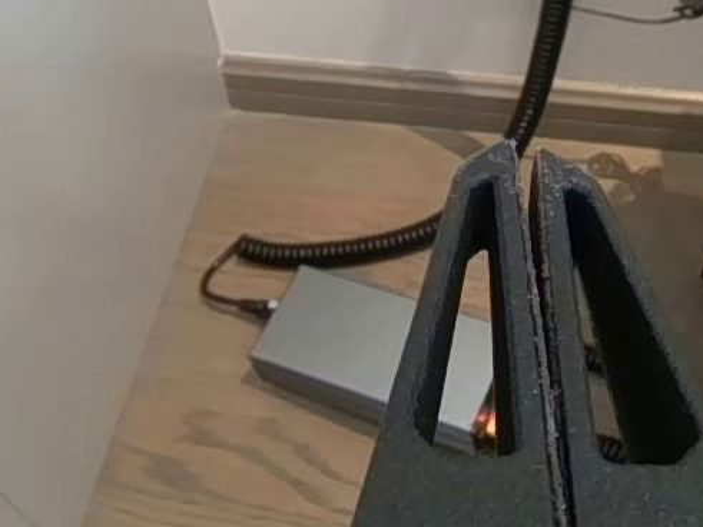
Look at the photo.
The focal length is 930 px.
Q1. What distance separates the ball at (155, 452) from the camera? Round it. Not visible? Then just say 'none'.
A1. none

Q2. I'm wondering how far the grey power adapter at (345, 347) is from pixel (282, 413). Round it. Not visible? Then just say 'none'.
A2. roughly 9 cm

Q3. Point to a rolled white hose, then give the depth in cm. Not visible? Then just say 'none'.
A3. none

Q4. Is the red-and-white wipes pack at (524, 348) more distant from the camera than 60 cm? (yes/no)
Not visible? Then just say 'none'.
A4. none

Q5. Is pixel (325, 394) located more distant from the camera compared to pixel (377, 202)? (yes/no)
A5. No.

